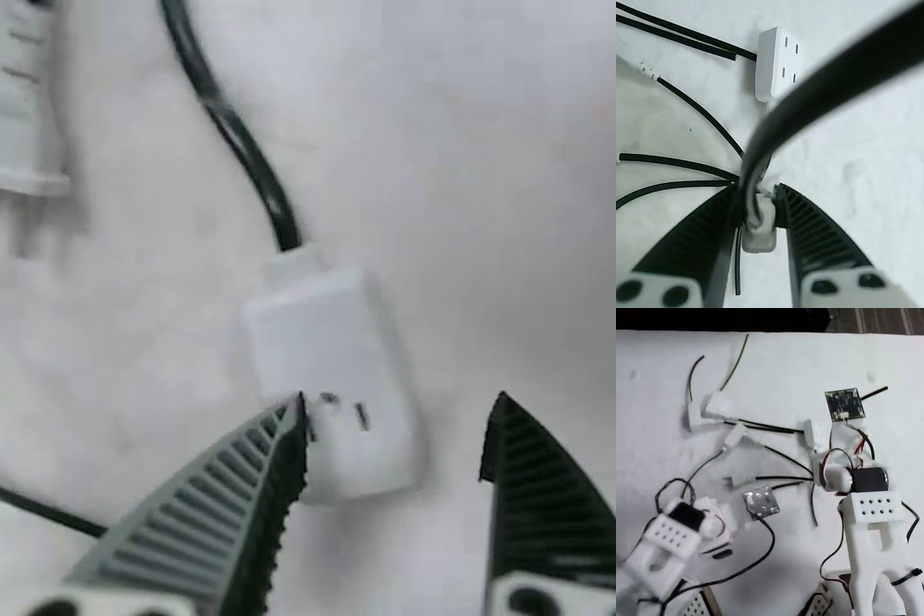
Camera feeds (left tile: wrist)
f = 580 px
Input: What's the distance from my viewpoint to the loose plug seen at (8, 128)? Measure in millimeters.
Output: 124
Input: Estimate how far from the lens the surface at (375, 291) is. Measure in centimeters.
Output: 13.3
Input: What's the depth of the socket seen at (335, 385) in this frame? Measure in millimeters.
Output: 140
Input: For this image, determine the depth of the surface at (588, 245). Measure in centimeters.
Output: 12.3
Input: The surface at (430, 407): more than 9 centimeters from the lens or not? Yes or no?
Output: yes
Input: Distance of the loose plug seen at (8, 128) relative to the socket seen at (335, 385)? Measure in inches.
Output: 3.5
